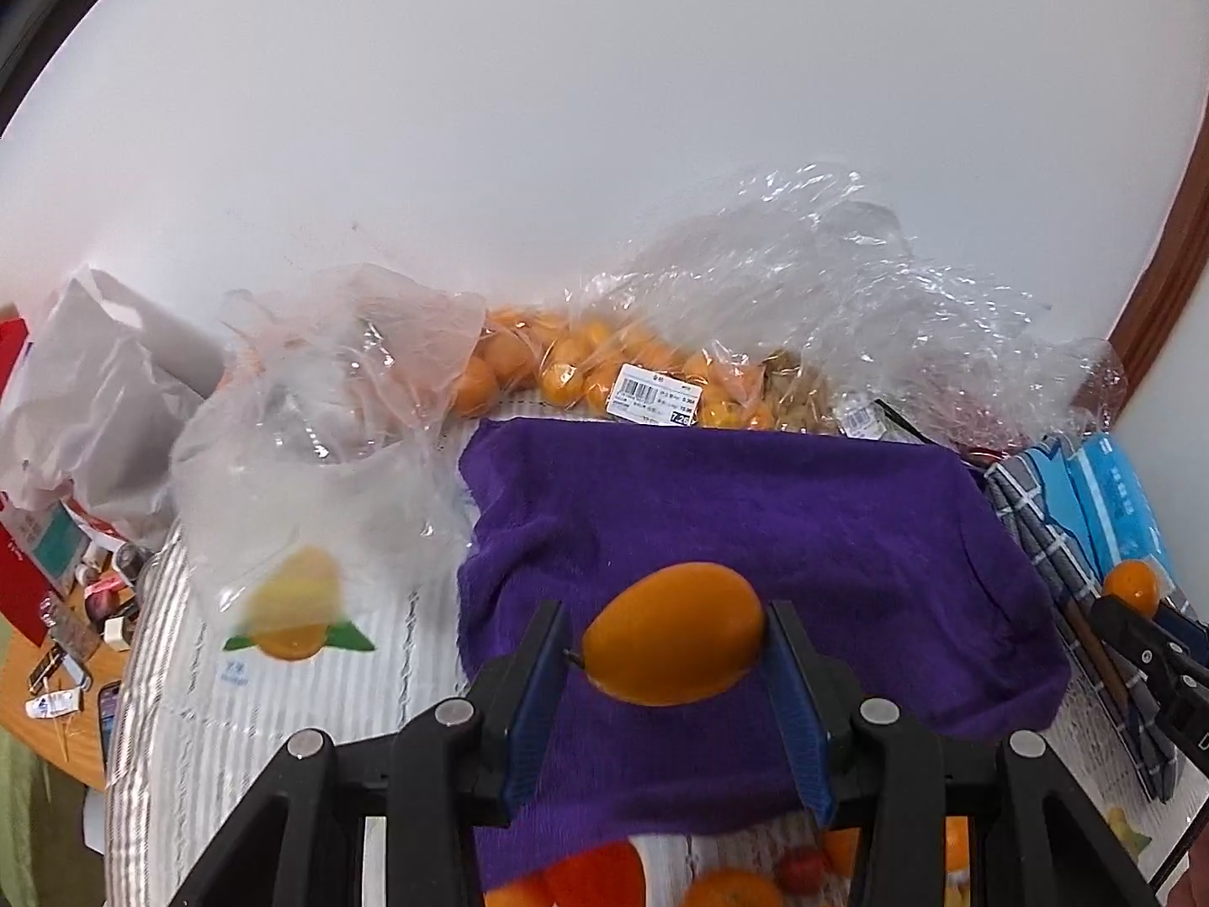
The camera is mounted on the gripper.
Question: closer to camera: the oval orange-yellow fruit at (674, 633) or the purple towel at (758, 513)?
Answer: The oval orange-yellow fruit.

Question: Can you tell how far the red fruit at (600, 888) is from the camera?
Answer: About 165mm.

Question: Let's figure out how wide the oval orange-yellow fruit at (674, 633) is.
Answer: About 42mm.

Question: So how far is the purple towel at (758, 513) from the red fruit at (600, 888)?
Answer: About 233mm.

